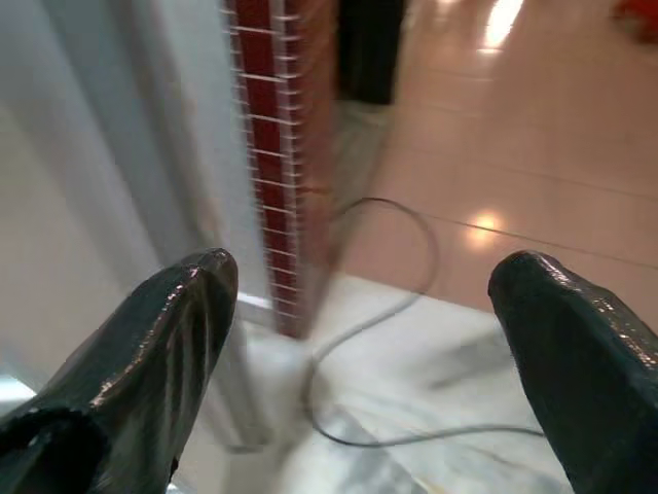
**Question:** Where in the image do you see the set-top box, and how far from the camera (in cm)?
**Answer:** I can't tell, because I don't see any set-top box.

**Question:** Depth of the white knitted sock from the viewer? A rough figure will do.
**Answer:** I can't tell, because I don't see any white knitted sock.

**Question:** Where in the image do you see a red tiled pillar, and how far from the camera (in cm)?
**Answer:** (283,164), 54 cm

